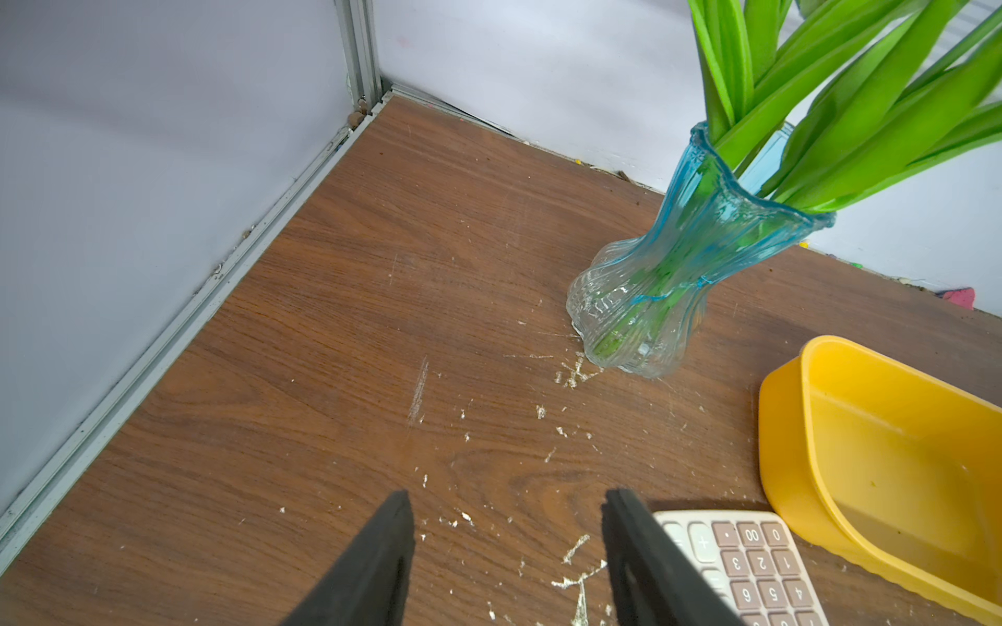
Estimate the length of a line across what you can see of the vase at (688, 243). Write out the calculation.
Actual span ≈ 18.4 cm
Edge pixels: (583, 341), (780, 160)
Span in the image = sqrt((780 - 583)^2 + (341 - 160)^2) = 268 px
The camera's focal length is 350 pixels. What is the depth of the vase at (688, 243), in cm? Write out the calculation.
Distance from the camera = focal length * actual span / span in the image = 350 * 18.4 / 268 = 24.0 cm
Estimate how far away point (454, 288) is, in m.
0.34
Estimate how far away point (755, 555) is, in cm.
25.8
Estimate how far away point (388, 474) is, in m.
0.26
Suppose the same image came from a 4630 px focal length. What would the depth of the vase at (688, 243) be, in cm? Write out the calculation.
Distance from the camera = focal length * actual span / span in the image = 4630 * 18.4 / 268 = 317.9 cm
